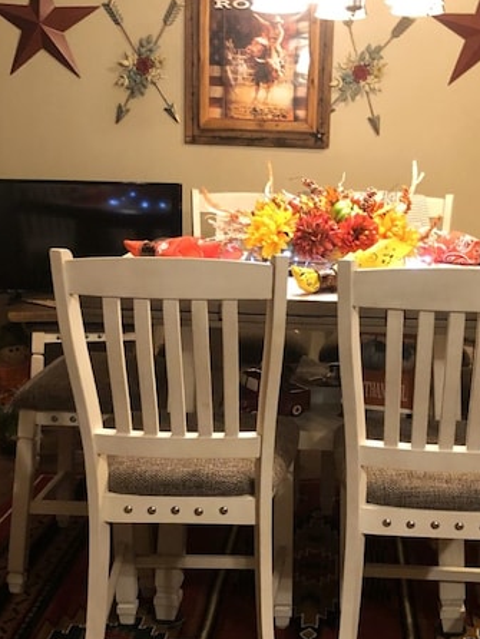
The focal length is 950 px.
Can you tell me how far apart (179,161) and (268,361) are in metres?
2.20

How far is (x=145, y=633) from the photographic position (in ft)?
7.79

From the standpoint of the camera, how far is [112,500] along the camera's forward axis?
6.42ft

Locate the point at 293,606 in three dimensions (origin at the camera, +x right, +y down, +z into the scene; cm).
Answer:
(14, 76, 247)

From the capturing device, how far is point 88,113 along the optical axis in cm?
390

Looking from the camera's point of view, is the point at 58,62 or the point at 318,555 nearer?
the point at 318,555

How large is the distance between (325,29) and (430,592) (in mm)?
2197

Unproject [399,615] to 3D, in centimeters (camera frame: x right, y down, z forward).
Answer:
(42, 79, 244)

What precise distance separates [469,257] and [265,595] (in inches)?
45.2

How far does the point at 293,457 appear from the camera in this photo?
2246 millimetres

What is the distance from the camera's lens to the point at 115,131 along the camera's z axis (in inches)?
153

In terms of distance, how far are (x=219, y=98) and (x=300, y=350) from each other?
1189mm

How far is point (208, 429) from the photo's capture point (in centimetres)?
190

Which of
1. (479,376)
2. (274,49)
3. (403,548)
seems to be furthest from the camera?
(274,49)

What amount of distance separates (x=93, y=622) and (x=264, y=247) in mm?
1021

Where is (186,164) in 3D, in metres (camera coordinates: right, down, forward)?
(-0.21, -0.61, 3.88)

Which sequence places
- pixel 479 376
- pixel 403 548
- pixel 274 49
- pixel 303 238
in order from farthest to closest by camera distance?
1. pixel 274 49
2. pixel 403 548
3. pixel 303 238
4. pixel 479 376

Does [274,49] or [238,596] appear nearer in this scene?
[238,596]

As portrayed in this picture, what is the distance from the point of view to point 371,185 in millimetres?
3820

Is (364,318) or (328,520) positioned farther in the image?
(328,520)

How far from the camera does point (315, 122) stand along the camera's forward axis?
3.78 meters

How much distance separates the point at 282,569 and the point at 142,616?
40 cm

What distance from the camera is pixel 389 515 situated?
1.88 m
